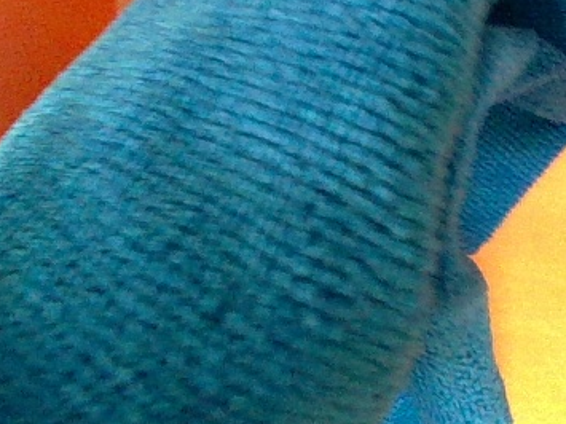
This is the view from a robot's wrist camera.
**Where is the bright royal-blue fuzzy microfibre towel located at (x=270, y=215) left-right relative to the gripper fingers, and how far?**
0.4 inches to the left, more or less.

